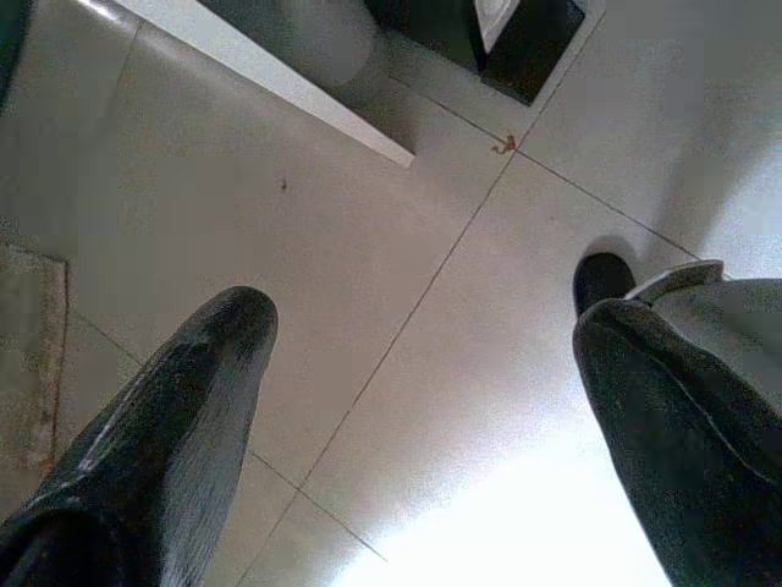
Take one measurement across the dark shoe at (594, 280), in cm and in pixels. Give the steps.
Physical size ≈ 6.4 cm
Opposite edges: (573, 290), (627, 267)
Apparent size = √((627 - 573)² + (290 - 267)²) = 59 px
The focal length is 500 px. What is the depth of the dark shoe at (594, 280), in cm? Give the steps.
Distance from the camera = focal length · physical size / apparent size = 500 · 6.4 / 59 = 54.2 cm
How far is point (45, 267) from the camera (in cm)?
85.4
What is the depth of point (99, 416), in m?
0.066
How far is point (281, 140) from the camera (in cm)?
68.2
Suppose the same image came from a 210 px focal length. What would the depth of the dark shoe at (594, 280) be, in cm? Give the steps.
Distance from the camera = focal length · physical size / apparent size = 210 · 6.4 / 59 = 22.8 cm
